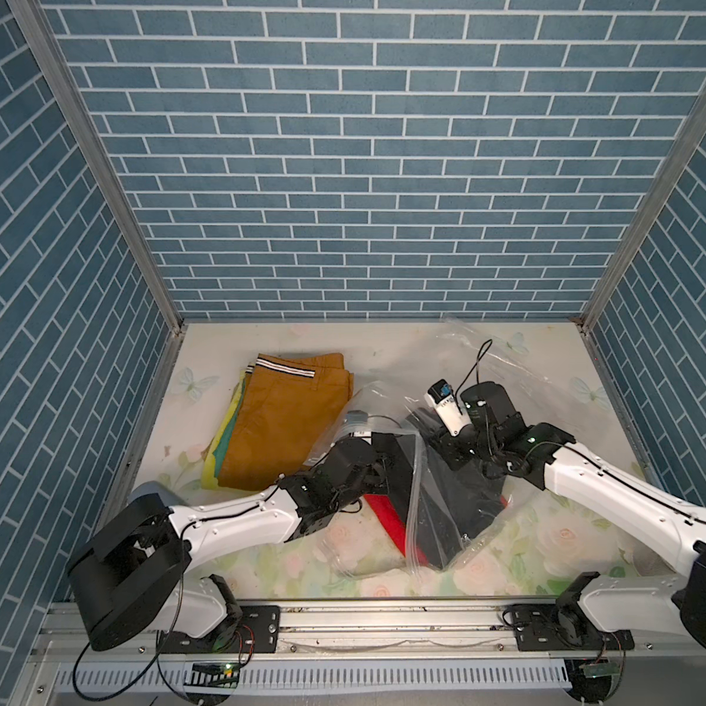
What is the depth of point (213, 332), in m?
1.212
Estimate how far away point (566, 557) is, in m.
0.842
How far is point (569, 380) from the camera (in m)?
1.107
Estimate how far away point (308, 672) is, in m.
0.717
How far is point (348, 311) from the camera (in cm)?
125.4
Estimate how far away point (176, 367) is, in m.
1.135
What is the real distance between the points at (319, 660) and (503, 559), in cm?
37.8
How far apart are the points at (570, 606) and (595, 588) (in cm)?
5.3
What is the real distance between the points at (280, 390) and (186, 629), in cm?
45.9
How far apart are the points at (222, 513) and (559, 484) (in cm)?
42.2
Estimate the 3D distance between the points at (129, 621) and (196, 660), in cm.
39.0
